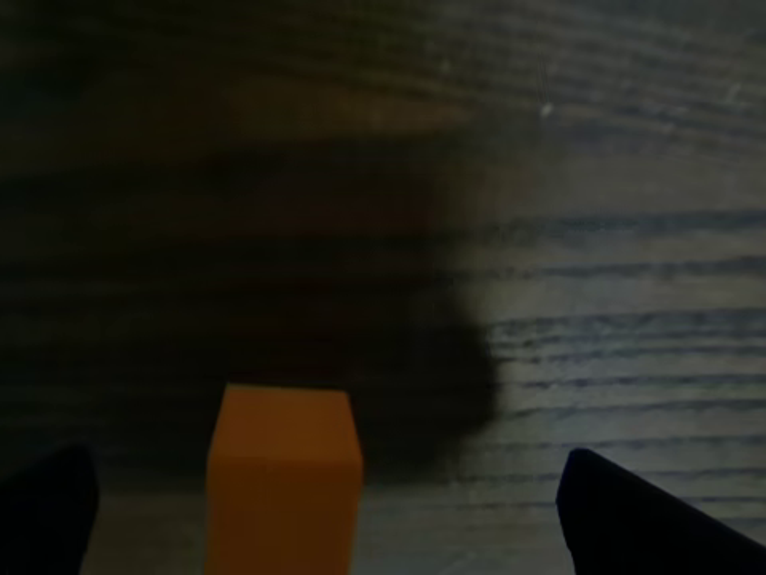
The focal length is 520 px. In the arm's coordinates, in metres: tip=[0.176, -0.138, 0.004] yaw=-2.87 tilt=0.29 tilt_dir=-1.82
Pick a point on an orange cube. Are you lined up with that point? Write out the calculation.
Orange cube: at (284, 476)
Going straight down, the gripper lands at: (321, 480)
Offset right in the picture ≈ -0.006 m
Offset up in the picture ≈ 0.008 m
Picture right, in the arm's axes = (cos(yaw), sin(yaw)) = (cos(-2.87), sin(-2.87)) = (-0.963, -0.268)
Picture up, in the arm's axes = (-sin(yaw), cos(yaw)) = (0.268, -0.963)
Move = offset right × picture right + offset up × picture up = -0.006 × (-0.963, -0.268) + 0.008 × (0.268, -0.963) = (0.008, -0.006) m
New position = tip + move = (0.176, -0.138) + (0.008, -0.006) = (0.184, -0.144) m
Distance to move = √(0.008² + (-0.006)²) = 0.010 m
Lined up (within 0.02 m)? 0.010 < 0.02, so yes
